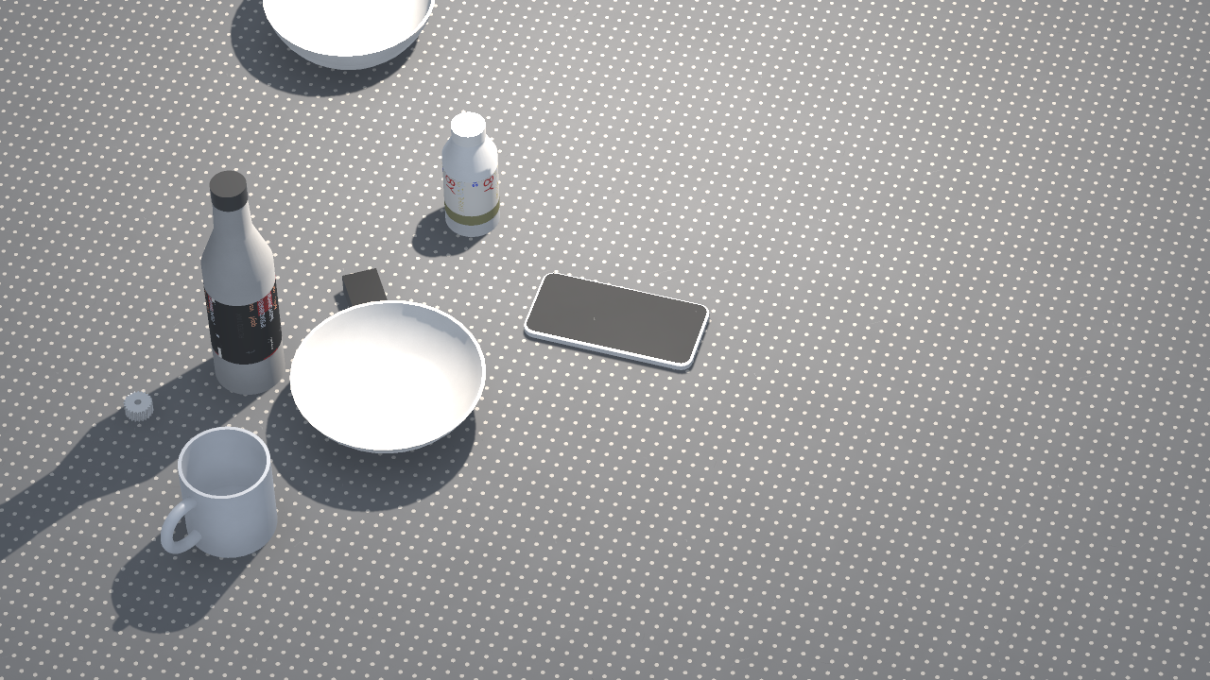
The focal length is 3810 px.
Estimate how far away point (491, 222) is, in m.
3.348
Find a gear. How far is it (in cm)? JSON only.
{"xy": [138, 406], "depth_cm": 321.4}
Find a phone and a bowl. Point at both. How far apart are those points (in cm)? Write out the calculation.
Phone: at (616, 321), depth ≈ 327.7 cm
Bowl: at (388, 376), depth ≈ 324.4 cm
Difference across the image ≈ 20.1 cm
Depth difference = 327.7 - 324.4 = 3.3 cm
Total distance = √(difference across the image² + depth difference²) = √(20.1² + 3.3²) = 20.4 cm
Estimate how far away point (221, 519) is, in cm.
308.5
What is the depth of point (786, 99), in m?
3.459
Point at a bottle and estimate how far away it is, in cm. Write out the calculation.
Location: (241, 294)
Opposite edges: (204, 287), (275, 278)
Span in the image = √((275 - 204)² + (287 - 278)²) = 72 px
Actual span ≈ 5.8 cm
Depth = focal length · actual span / span in the image = 3810 · 5.8 / 72 = 306.9 cm
